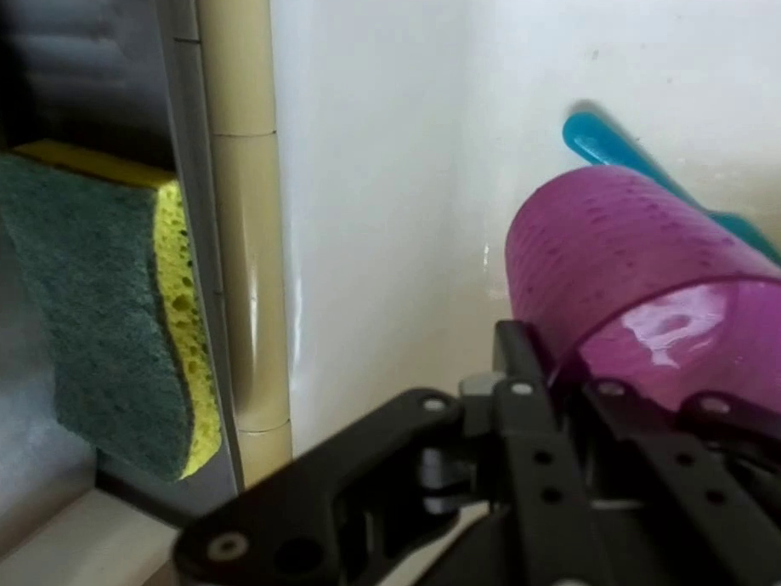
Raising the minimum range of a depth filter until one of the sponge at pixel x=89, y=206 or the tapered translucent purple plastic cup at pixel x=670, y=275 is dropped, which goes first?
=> the tapered translucent purple plastic cup
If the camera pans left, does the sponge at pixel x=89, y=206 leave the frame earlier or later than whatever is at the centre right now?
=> later
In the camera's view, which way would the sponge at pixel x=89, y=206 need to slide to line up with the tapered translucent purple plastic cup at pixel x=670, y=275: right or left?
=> right
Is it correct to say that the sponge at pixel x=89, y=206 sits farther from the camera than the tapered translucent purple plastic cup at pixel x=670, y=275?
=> yes
